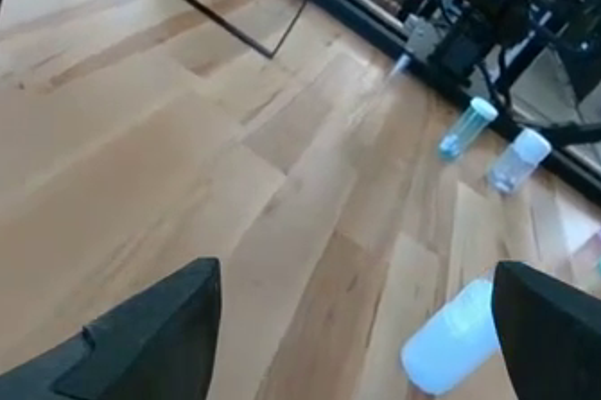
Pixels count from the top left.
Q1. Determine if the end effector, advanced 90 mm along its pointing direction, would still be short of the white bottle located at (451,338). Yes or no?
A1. yes

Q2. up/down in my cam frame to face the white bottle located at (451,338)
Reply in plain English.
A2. Go down.

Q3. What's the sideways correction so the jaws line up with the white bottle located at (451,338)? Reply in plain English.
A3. Close to 57 mm right.

